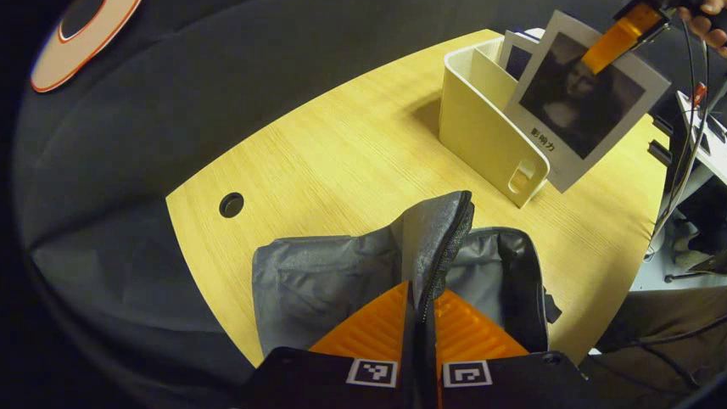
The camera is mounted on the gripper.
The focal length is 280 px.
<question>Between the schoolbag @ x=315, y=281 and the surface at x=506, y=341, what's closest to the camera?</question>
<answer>the surface at x=506, y=341</answer>
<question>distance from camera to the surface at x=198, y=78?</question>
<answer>14.0 in</answer>
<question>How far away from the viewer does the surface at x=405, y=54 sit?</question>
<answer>25.4 in</answer>
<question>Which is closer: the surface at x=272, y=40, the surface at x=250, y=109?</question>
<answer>the surface at x=272, y=40</answer>
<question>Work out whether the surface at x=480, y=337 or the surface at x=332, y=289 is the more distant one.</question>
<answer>the surface at x=332, y=289</answer>
